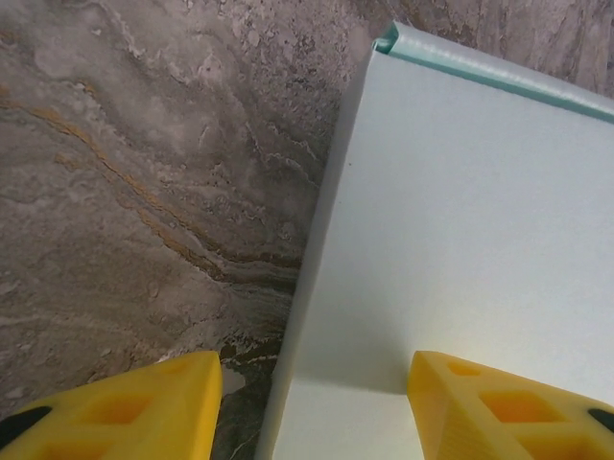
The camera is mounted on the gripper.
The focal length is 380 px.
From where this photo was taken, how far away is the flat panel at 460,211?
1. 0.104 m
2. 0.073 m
1. 0.104 m
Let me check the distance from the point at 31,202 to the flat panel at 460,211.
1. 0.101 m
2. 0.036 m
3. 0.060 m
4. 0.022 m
1. 0.101 m
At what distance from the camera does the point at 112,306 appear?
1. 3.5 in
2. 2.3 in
1. 3.5 in
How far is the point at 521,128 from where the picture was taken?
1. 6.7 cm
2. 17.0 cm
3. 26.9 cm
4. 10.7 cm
4. 10.7 cm
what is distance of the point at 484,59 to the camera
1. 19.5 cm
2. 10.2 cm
2. 10.2 cm
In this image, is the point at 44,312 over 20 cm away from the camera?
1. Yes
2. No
2. No
